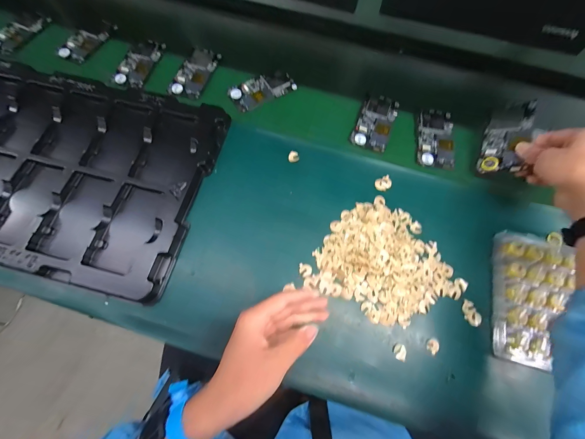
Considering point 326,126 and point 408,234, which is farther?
point 326,126

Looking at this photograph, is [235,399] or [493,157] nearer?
[235,399]

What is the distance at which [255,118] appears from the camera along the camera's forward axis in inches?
19.10

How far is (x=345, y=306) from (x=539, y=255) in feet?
0.937

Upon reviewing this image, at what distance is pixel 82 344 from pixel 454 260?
4.141 ft

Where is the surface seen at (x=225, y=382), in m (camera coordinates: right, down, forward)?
(-0.066, 0.160, 0.259)

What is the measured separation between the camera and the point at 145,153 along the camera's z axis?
43.8 cm

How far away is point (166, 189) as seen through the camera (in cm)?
41.2

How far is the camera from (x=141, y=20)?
658 mm

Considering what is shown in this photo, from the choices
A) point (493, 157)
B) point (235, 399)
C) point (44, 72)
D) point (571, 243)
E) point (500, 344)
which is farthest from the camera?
point (44, 72)

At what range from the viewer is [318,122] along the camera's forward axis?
1.609 feet

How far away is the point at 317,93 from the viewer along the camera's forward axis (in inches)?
20.46

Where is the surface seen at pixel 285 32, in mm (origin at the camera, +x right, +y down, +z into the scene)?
(-19, -487, 687)

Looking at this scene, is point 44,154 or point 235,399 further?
point 44,154

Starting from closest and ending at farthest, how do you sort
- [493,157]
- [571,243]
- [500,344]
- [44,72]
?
[571,243] < [500,344] < [493,157] < [44,72]

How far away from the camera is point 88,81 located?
0.481 metres

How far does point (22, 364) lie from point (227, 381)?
1.202 meters

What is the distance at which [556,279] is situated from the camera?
364 millimetres

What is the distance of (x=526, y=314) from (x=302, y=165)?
0.375 m

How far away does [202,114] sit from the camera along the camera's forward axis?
17.97 inches

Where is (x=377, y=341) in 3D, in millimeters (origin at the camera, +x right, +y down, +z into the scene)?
(114, 164, 355)

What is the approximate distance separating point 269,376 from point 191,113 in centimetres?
42.5

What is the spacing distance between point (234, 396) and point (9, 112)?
0.603 m
